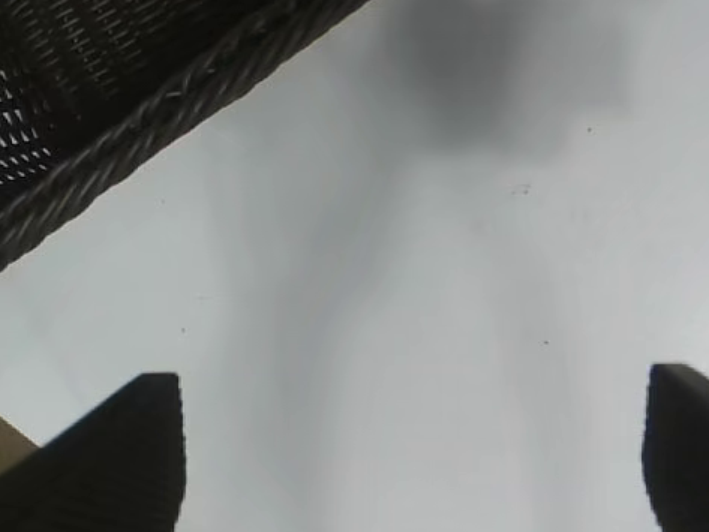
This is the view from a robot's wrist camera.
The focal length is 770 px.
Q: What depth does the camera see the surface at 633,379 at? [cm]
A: 31.4 cm.
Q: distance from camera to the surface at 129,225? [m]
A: 0.379 m.
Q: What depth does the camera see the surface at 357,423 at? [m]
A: 0.355 m.
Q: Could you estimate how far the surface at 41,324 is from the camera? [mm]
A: 402 mm.
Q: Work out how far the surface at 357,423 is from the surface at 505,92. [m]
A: 0.162 m.
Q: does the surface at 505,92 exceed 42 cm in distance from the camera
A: No.
